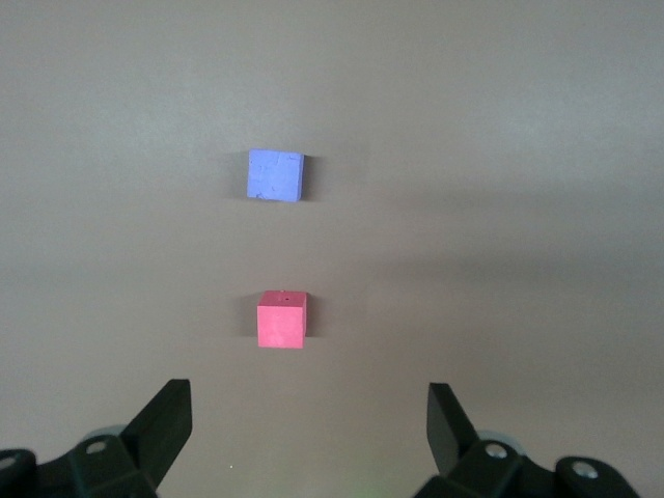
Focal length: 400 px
Please compute the straight-line distance between the purple-blue cube at (x=277, y=174) and the pinkish-red cube at (x=281, y=319). No need to be exact.
=> 7 in
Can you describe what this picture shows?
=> A blue cube and a pink cube sit apart on a plain grey surface, with two black gripper fingers visible at the bottom of the view.
Which of the surface at (x=481, y=390) and the surface at (x=497, y=138) is at the greater distance from the camera?
=> The surface at (x=481, y=390)
So how far away from us is the purple-blue cube at (x=277, y=174) in this picture? No need to be exact.
=> 19 in
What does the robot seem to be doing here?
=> Probably picking up or stacking blocks
How much more distant from the viewpoint is the surface at (x=577, y=297) than the surface at (x=569, y=36)? No need to be exact.
=> 3 in
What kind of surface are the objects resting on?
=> A plain, smooth grey surface
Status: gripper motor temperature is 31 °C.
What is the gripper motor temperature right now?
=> 31 °C
